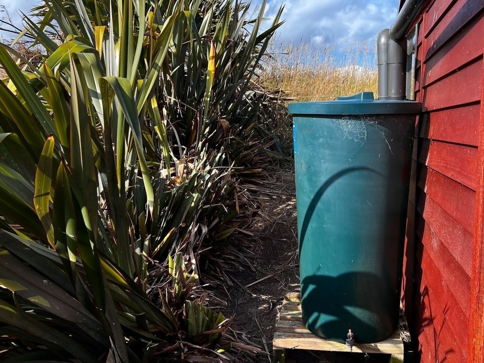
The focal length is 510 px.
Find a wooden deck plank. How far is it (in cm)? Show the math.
Position in the image: (313, 342)
Endpoints: (277, 324), (402, 353)
Size in pixels = sqrt((402 - 277)^2 + (353 - 324)^2) = 128 px
Actual size ≈ 63.6 cm
Depth = focal length * actual size / size in pixels = 510 * 63.6 / 128 = 253.4 cm
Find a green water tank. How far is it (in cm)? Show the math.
Position in the image: (353, 212)
Endpoints: (343, 340), (355, 96)
Size in pixels = sqrt((355 - 343)^2 + (340 - 96)^2) = 244 px
Actual size ≈ 114.1 cm
Depth = focal length * actual size / size in pixels = 510 * 114.1 / 244 = 238.5 cm
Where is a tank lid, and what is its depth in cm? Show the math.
Position in the image: (355, 106)
Endpoints: (289, 108), (421, 105)
Size in pixels = sqrt((421 - 289)^2 + (108 - 105)^2) = 132 px
Actual size ≈ 58.2 cm
Depth = focal length * actual size / size in pixels = 510 * 58.2 / 132 = 224.9 cm
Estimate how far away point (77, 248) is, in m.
1.702
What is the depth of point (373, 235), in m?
2.356
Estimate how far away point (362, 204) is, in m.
2.313
